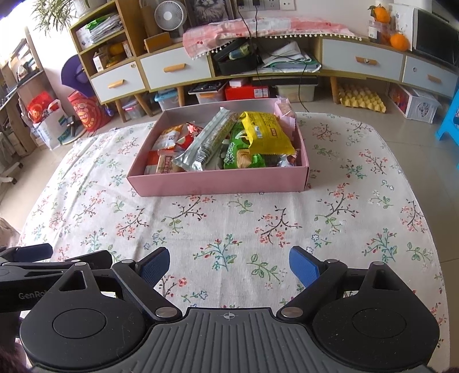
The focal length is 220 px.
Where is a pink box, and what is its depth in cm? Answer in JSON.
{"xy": [218, 183], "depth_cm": 28.0}
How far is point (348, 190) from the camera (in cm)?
26.6
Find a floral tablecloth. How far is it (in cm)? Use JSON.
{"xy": [229, 229], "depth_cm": 26.0}
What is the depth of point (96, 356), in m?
0.03
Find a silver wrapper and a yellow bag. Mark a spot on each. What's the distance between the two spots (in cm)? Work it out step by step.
Silver wrapper: pixel (206, 143), depth ≈ 28.8 cm
Yellow bag: pixel (265, 132), depth ≈ 27.5 cm
Offset across the image ≈ 8.1 cm
Depth offset = 28.8 − 27.5 = 1.3 cm
Straight-line distance = √(offset across the image² + depth offset²) = √(8.1² + 1.3²) = 8.2 cm
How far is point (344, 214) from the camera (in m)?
0.24
